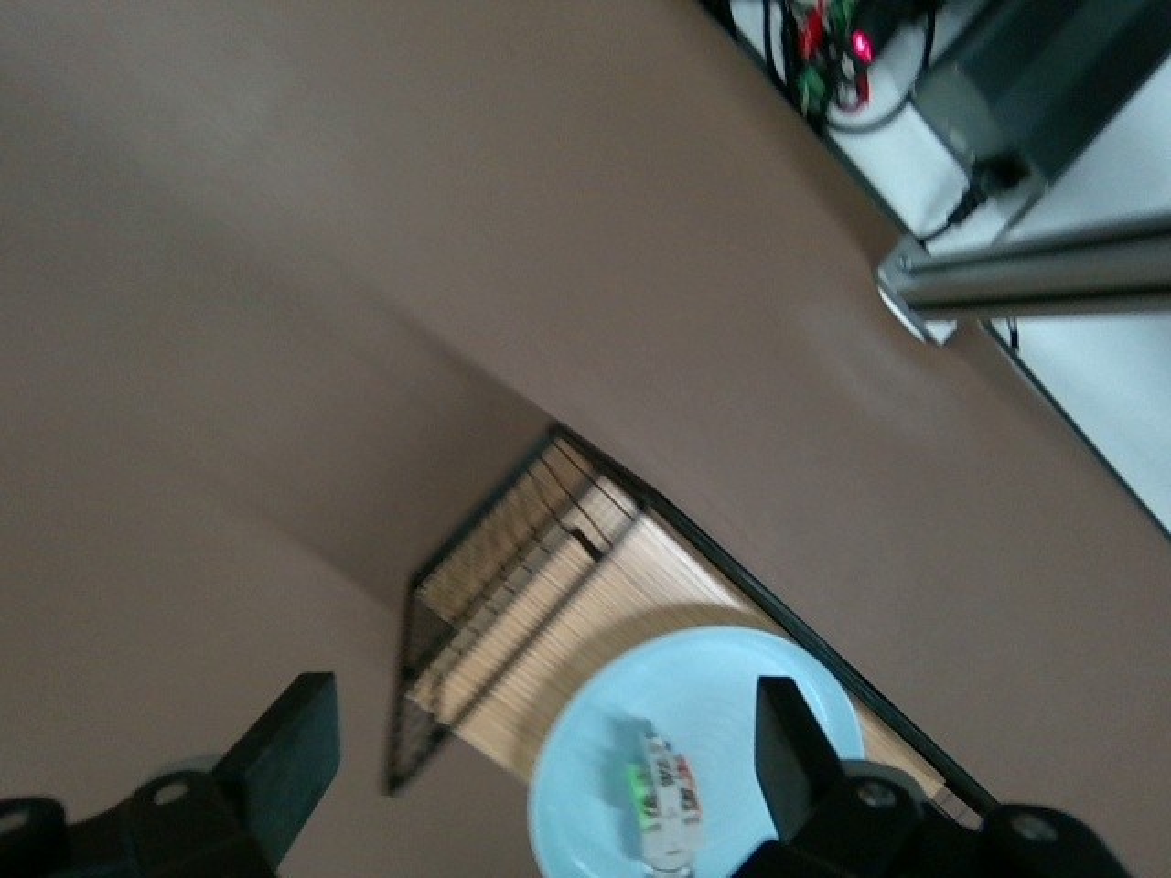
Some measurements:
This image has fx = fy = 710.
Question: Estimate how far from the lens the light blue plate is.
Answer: Looks like 14.8 inches.

